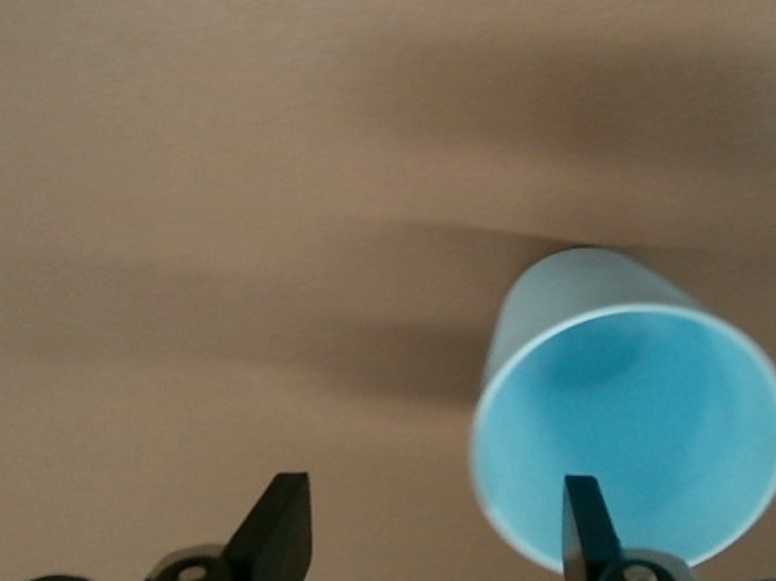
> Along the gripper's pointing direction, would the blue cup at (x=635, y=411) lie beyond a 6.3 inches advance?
No.
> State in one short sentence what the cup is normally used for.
It is normally used for holding drinks.
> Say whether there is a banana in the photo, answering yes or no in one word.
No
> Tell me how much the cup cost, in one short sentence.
I can't tell what the cup cost from a photo.
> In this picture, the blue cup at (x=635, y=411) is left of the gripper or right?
right
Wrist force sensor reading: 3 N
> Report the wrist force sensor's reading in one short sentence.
The wrist force sensor reads 3 N.
